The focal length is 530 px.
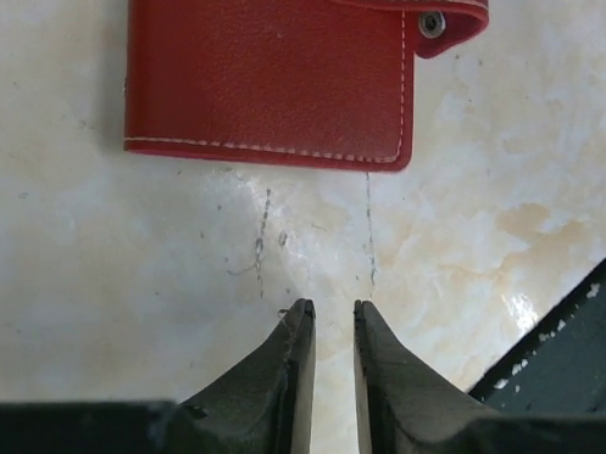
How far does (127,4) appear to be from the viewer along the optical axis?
0.454ft

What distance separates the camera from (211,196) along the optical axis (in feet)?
0.495

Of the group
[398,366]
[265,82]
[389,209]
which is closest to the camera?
[398,366]

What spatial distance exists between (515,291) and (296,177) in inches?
4.14

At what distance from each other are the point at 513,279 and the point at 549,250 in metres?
0.023

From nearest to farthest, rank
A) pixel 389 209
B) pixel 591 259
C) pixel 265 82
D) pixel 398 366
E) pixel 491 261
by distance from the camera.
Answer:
pixel 398 366 → pixel 265 82 → pixel 389 209 → pixel 491 261 → pixel 591 259

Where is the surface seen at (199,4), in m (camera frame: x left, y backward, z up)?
(0.024, -0.124, 0.051)

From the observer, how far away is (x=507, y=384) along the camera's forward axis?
20.6 cm

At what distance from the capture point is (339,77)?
13.3 centimetres

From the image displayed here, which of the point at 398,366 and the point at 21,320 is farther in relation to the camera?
the point at 21,320

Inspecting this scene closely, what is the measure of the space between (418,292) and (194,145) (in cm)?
9.9

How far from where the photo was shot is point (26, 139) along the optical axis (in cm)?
13.1

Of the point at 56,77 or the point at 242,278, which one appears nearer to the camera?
the point at 56,77

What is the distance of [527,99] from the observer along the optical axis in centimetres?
20.0

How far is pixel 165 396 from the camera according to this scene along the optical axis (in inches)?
5.88

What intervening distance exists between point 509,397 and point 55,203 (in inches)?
7.01

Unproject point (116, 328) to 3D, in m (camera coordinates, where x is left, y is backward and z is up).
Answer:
(0.050, -0.143, -0.027)

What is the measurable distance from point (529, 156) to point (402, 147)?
0.296ft

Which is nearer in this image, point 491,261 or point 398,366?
point 398,366

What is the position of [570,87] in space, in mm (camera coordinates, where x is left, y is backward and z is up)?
(-109, -210, 57)

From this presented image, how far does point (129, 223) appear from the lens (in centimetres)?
14.2

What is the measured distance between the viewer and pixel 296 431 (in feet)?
0.269
